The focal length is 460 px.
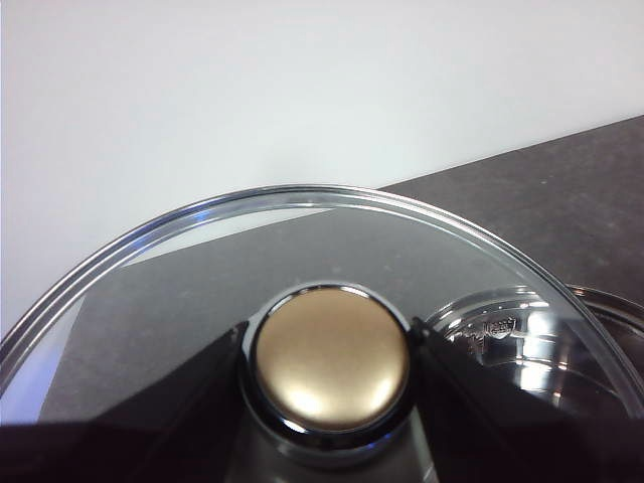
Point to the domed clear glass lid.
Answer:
[190,253]

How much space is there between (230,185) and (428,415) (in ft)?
2.464

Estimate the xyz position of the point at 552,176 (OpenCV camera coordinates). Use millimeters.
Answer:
(399, -117, 820)

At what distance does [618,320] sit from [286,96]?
0.569 meters

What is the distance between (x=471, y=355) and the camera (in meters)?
0.370

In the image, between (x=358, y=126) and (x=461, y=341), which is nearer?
(x=461, y=341)

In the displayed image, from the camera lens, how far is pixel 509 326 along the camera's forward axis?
35.7 cm

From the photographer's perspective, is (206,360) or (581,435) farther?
(206,360)

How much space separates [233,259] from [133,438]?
764 millimetres

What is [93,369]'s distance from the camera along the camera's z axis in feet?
2.155

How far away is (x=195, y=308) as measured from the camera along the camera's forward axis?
0.727 m

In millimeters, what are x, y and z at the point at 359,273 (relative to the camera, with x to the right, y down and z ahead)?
(47, 49, 714)

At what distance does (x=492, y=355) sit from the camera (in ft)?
1.201

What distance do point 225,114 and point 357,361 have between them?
2.327ft

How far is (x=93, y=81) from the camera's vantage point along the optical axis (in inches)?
26.86

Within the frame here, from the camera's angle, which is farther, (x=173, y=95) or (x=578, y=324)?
(x=173, y=95)

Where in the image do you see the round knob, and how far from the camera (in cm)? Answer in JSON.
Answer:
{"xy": [331, 364], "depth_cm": 10.2}

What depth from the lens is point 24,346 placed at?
16.9 centimetres

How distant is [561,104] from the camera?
86.3cm
